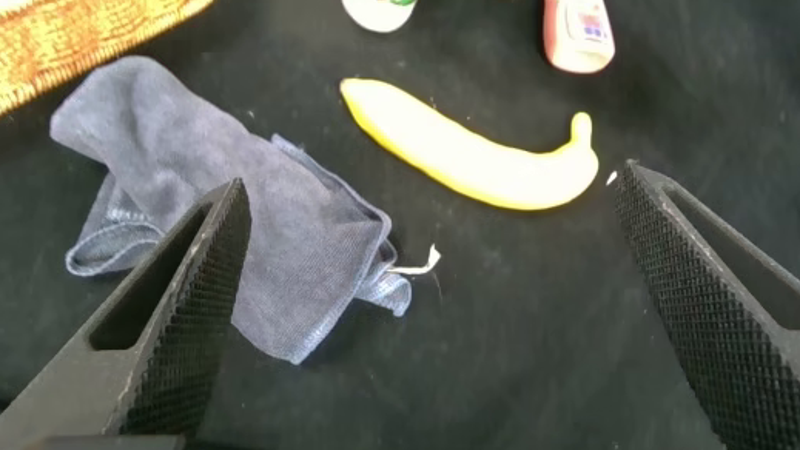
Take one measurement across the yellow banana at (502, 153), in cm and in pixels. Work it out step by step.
Real span ≈ 16.1 cm
Endpoints: (363, 132), (598, 168)
Span in pixels = √((598 - 363)² + (168 - 132)²) = 238 px
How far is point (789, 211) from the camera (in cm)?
42.0
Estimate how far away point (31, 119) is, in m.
0.260
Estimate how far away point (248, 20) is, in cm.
32.9
